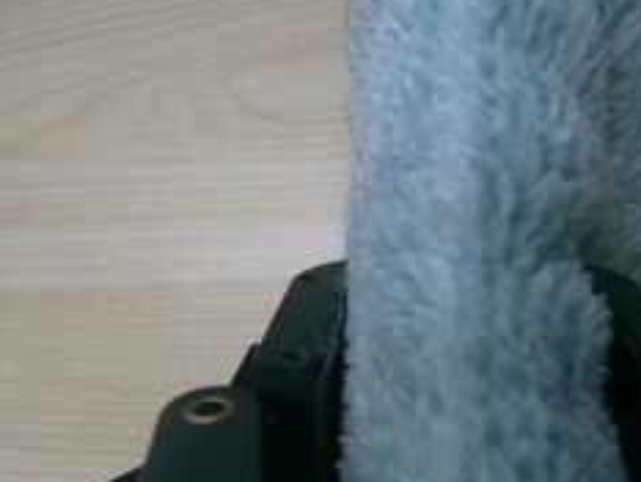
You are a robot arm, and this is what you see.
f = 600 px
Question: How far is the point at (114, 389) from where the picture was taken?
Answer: 6.1 in

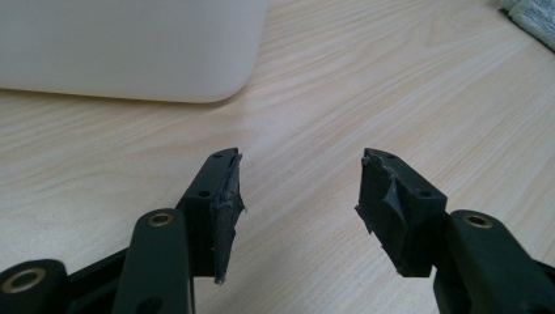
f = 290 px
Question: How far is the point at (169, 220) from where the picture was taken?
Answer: 2.7 in

